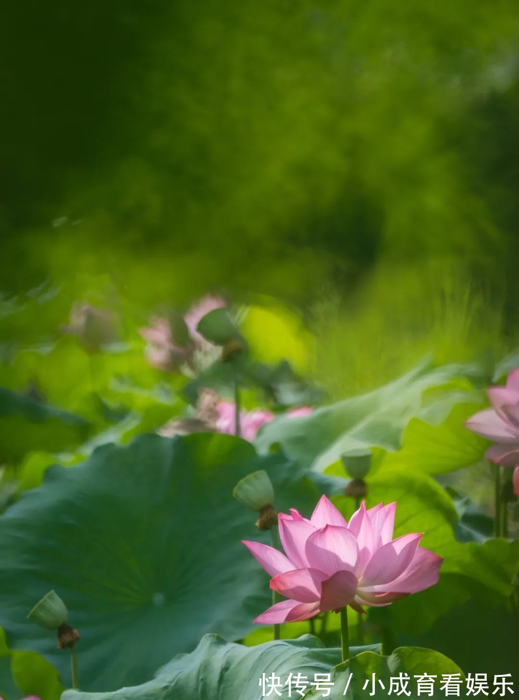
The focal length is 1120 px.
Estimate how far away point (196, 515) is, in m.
1.492
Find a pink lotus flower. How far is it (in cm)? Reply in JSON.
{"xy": [341, 563], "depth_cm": 109.0}
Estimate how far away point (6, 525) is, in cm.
144.9
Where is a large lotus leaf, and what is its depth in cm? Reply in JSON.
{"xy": [359, 420], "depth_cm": 183.7}
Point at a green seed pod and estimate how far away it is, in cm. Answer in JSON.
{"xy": [254, 491], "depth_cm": 124.7}
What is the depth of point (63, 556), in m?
1.445
